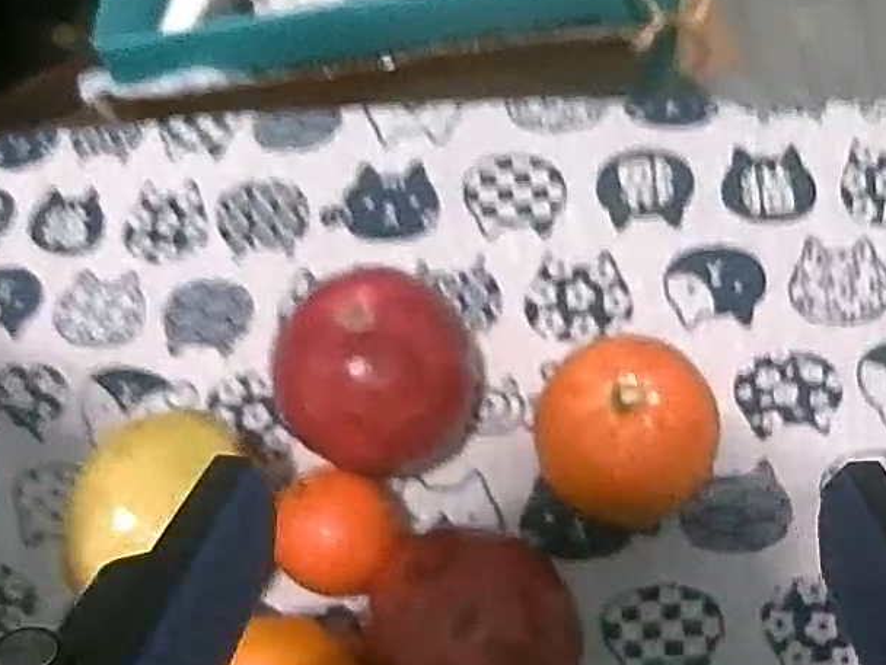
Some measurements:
Q1. In the camera's view, which way would the apple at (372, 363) need to slide to line up with the yellow-green fruit at (146, 463): right or left?
A1. left

Q2. Turn the picture a quarter turn clockwise: would the yellow-green fruit at (146, 463) be above or below the apple?
A2. above

